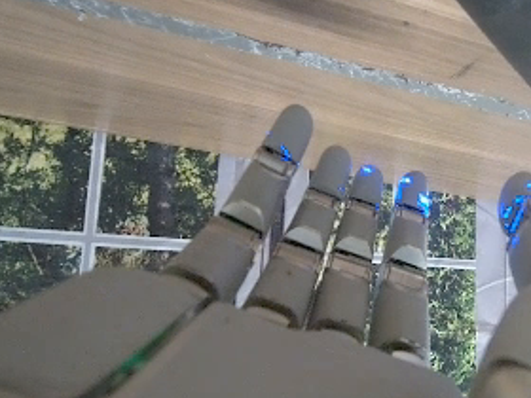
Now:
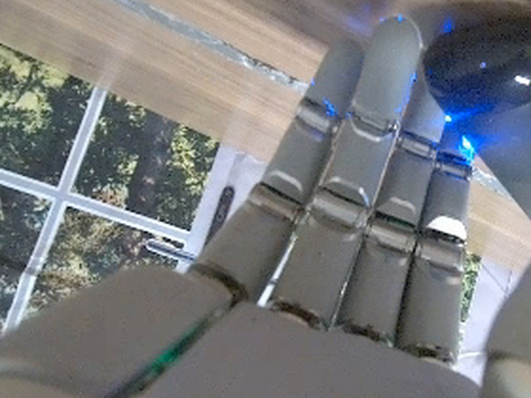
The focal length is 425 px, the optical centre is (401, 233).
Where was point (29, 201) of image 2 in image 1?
[61, 251]
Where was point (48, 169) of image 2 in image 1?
[70, 218]
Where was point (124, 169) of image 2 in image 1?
[139, 200]
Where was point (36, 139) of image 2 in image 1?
[53, 193]
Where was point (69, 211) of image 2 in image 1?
[99, 251]
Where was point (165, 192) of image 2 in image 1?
[181, 211]
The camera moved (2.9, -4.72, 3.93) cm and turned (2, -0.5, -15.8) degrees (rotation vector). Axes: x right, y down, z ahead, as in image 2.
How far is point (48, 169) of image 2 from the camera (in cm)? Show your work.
Same point in image 1: (70, 218)
Lens distortion: small
Without the rotation = (70, 218) rotated by (-2, 0.5, 15.8) degrees = (92, 145)
Shift in x = 92 - 48 = 44 px
Pixels from centre = 92 - 401 = -309 px
Depth = (focal length * move right - pixels from centre * move ahead) / shift = (425 * 2.9 - (-309) * 3.93) / 44 = (1232.5 - (-1214.37)) / 44 = 2446.87 / 44 = 55.6 cm
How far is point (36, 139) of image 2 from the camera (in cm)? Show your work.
Same point in image 1: (53, 193)
Lens distortion: small, but non-square pixels can throw off triangulation
Depth ~ 55.6 cm
